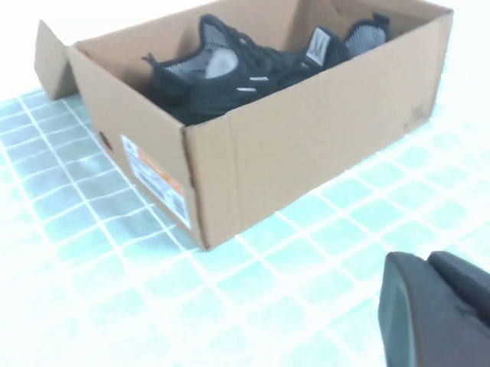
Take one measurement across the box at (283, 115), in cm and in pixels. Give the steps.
Physical size ≈ 36.4 cm
Edge pixels: (100, 138), (435, 96)
Apparent size = √((435 - 100)² + (138 - 96)²) = 338 px
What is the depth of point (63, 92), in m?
0.626
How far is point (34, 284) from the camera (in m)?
0.377
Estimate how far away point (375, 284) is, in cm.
35.7
